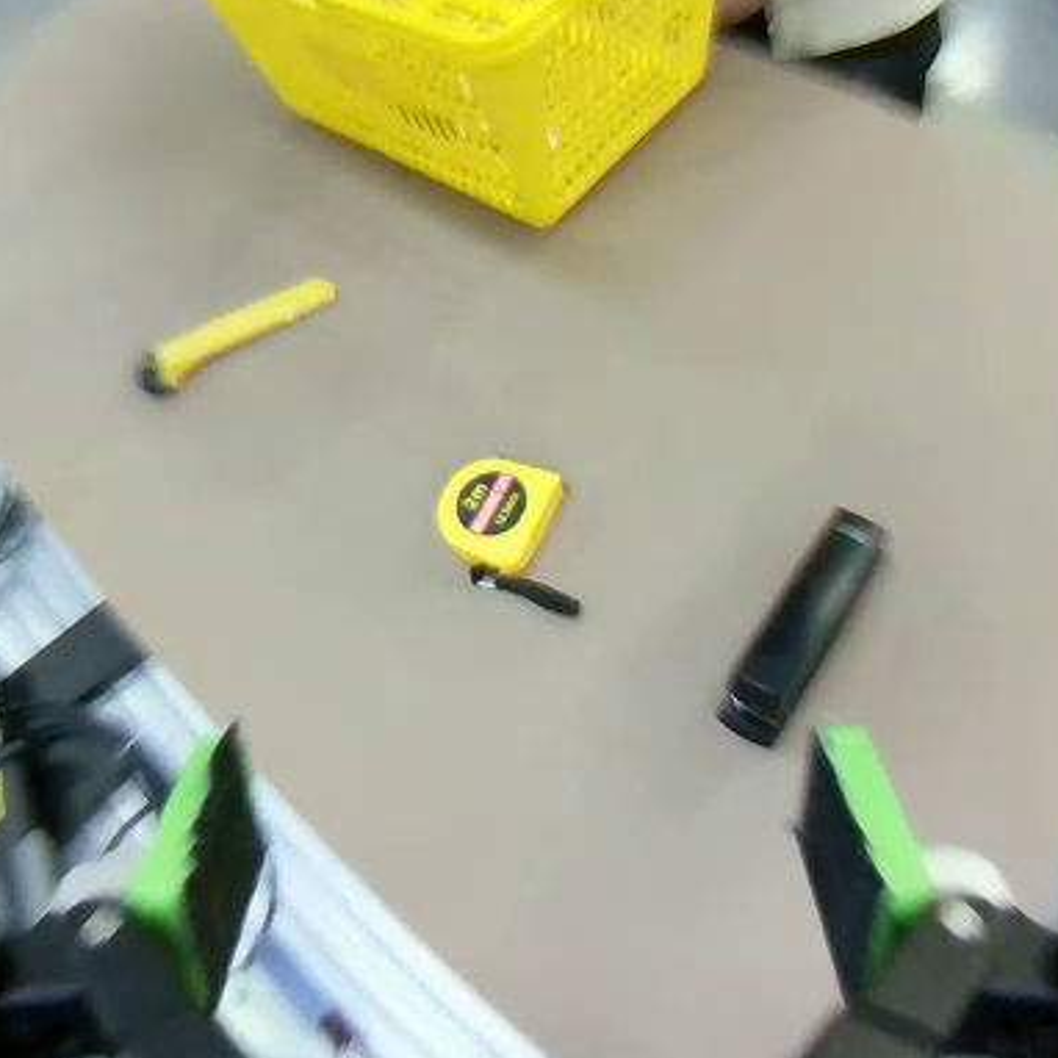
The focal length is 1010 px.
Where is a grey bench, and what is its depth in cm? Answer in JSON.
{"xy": [962, 364], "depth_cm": 54.1}
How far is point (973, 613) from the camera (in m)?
0.470
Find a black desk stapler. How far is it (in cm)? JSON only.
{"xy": [801, 627], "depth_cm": 44.4}
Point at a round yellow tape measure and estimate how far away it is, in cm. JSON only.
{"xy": [497, 513], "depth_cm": 53.0}
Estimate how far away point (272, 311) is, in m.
0.654
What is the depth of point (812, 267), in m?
0.595
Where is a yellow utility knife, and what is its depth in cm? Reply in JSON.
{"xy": [236, 333], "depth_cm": 64.9}
